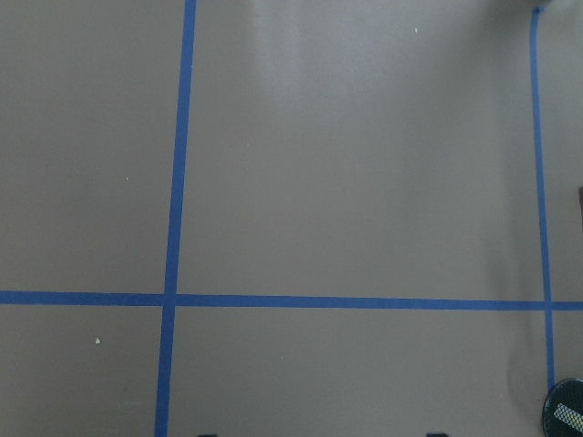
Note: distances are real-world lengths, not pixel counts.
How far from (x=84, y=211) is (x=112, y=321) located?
3.66 inches

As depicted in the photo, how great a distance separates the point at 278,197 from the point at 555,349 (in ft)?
1.15

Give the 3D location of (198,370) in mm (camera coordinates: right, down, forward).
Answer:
(-79, 127, 357)

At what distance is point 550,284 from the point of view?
47.1 cm

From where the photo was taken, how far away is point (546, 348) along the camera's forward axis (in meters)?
0.46

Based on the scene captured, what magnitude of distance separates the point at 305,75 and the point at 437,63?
0.16 metres

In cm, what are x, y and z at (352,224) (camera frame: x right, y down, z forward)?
(5.9, 0.4, 41.2)

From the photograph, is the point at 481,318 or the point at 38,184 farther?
the point at 481,318

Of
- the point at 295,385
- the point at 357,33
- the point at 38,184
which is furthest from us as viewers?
the point at 357,33

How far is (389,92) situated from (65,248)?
13.41 inches

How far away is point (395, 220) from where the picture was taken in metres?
0.43

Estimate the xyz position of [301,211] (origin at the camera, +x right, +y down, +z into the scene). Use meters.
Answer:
(0.009, -0.008, 0.399)

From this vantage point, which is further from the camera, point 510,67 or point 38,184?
point 510,67

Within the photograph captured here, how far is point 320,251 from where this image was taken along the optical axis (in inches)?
15.73

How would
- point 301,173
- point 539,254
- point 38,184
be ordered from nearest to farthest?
1. point 38,184
2. point 301,173
3. point 539,254

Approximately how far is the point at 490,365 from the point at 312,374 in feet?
0.64

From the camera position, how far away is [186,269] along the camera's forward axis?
0.36 metres

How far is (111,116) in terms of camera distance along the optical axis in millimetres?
361

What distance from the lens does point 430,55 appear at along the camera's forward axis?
0.46m

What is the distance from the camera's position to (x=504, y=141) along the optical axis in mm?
477

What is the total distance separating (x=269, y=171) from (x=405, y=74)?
7.44 inches

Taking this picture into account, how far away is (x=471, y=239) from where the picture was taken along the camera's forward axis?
0.45m

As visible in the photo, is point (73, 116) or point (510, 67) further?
point (510, 67)
